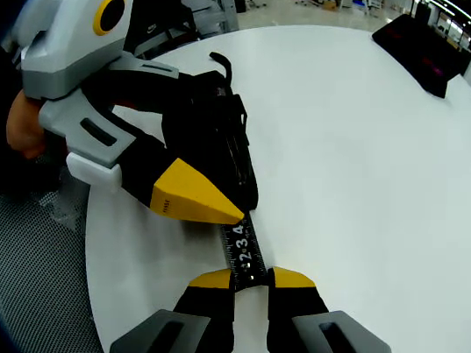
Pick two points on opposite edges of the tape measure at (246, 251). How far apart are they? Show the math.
Physical size ~ 2.1 cm
Edges: (226, 257), (259, 248)
Size in the image = sqrt((259 - 226)**2 + (257 - 248)**2) = 34 px
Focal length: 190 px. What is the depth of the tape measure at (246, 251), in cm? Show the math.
Depth = focal length * physical size / size in the image = 190 * 2.1 / 34 = 11.7 cm
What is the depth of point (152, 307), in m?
0.12
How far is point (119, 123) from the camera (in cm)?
8.8
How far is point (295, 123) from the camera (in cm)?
17.8
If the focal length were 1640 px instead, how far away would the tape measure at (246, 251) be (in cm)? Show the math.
Depth = focal length * physical size / size in the image = 1640 * 2.1 / 34 = 101.3 cm
